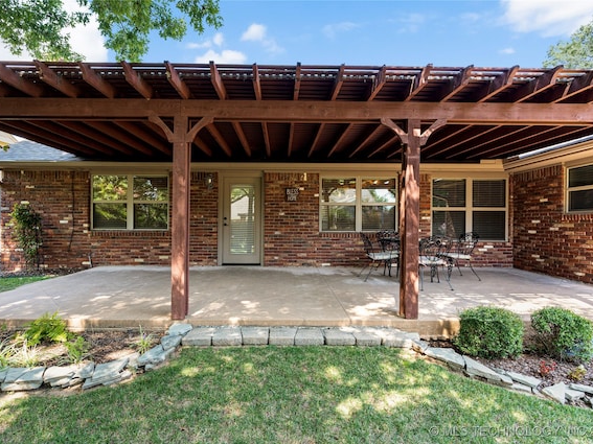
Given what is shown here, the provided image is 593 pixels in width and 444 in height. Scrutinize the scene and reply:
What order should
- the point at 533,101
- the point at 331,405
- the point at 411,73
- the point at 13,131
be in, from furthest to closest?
the point at 13,131 > the point at 533,101 > the point at 411,73 > the point at 331,405

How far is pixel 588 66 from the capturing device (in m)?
18.9

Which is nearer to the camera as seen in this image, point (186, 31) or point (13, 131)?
point (13, 131)

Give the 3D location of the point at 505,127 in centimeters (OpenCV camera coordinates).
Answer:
(312, -141, 455)

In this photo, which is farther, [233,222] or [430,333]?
[233,222]

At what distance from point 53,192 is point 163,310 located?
17.3 feet

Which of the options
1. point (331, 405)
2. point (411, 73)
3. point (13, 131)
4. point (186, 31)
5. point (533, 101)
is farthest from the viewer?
point (186, 31)

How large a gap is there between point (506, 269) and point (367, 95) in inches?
236

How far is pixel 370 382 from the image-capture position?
2.40 meters

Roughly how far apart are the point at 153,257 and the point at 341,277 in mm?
4365

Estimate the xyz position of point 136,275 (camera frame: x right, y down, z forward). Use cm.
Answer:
(-319, 106, 577)

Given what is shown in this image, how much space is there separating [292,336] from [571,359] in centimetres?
271

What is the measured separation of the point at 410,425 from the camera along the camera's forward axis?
77.3 inches

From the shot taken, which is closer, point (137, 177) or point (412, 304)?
point (412, 304)

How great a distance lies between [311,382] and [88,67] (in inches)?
145

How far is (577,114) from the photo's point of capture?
3.67m

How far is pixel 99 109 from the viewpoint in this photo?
3443 mm

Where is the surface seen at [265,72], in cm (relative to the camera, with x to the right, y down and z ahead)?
(-33, -158, 310)

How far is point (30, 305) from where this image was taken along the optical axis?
3.70 metres

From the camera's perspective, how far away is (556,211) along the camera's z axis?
6111 mm

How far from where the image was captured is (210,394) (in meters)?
2.19

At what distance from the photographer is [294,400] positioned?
7.08ft

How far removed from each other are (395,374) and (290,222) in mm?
4672
